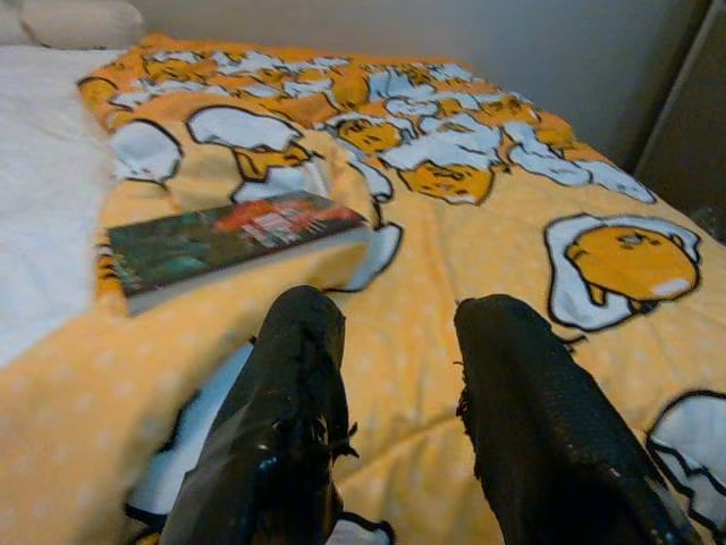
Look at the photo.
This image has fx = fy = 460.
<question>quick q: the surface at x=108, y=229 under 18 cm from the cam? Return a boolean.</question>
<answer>False</answer>
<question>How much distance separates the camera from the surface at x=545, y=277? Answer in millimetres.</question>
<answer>425</answer>
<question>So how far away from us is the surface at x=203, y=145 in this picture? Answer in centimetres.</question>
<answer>49.5</answer>
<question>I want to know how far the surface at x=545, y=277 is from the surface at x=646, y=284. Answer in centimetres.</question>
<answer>9.7</answer>
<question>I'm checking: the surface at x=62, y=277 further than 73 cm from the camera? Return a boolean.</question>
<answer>False</answer>
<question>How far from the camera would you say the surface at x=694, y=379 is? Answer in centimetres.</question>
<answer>35.3</answer>
